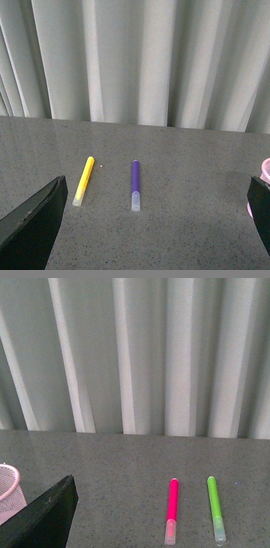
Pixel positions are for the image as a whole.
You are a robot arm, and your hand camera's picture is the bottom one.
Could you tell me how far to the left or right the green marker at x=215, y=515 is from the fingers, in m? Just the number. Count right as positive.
+0.085

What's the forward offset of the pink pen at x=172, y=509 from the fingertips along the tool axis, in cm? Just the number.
22.5

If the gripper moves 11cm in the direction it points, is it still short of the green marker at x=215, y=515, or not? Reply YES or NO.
YES

